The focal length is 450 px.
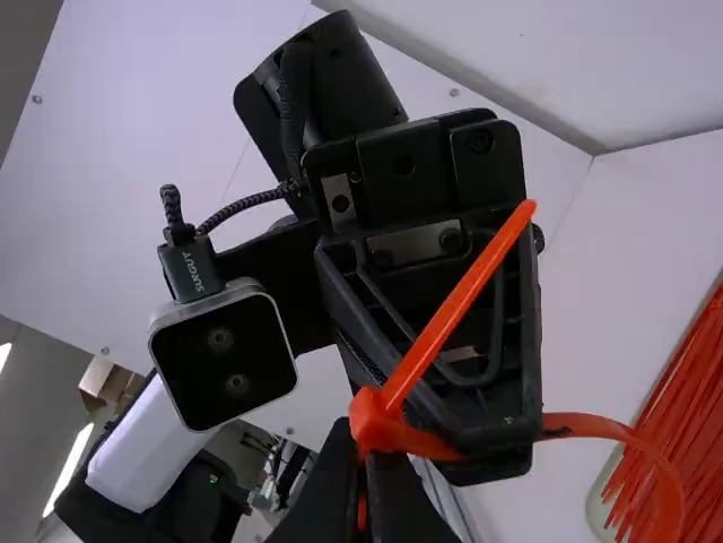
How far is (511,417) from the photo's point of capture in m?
0.077

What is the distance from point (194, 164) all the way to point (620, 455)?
2.578 ft

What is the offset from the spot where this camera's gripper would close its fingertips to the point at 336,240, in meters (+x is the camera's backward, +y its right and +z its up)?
(-0.040, -0.009, 0.046)

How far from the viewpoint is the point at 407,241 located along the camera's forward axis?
129mm

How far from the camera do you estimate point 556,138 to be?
83.7 centimetres

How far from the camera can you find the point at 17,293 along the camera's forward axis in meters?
0.825

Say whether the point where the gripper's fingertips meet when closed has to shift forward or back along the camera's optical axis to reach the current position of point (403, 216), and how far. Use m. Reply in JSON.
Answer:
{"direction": "forward", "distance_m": 0.045}

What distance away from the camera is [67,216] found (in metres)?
0.810

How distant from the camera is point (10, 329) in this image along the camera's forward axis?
2.849 m

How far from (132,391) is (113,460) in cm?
286.9

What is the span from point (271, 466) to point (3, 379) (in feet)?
6.895

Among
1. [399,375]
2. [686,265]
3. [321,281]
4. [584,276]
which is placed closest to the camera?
[399,375]

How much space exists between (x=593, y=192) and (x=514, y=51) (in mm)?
292

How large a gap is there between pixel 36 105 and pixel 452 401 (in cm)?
97.3

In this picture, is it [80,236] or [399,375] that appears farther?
[80,236]

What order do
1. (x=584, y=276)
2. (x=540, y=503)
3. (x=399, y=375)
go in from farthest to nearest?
(x=584, y=276), (x=540, y=503), (x=399, y=375)

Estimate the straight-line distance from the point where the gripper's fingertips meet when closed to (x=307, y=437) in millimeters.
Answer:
858

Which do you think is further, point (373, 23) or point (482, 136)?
point (373, 23)

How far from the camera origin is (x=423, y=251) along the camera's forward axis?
0.428ft

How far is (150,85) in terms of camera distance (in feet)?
2.567

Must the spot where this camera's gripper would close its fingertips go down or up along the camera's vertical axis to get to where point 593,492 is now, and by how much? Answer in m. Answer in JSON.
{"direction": "down", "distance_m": 0.211}

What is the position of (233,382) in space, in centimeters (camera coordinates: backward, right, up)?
(-14.8, -4.4, -3.6)

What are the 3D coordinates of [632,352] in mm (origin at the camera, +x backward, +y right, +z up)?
(-542, 332, -93)

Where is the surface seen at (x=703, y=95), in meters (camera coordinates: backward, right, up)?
(-0.567, 0.439, 0.234)

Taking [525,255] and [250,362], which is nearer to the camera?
[525,255]

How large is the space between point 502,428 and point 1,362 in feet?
11.816

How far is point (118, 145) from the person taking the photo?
2.609 ft
